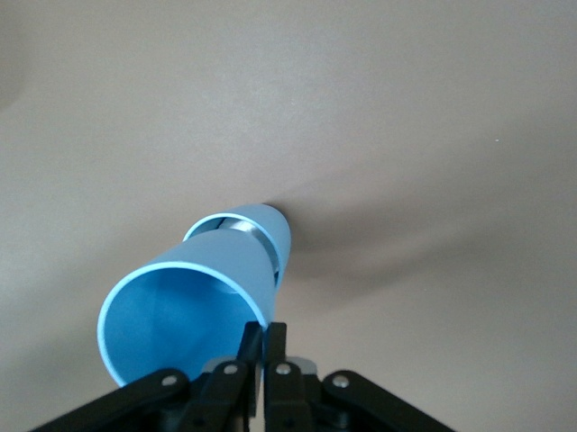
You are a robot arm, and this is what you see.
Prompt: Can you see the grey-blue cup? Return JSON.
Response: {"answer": true}

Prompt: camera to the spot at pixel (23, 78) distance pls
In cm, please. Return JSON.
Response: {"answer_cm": 36.3}

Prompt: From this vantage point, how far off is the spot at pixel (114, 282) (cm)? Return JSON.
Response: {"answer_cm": 39.8}

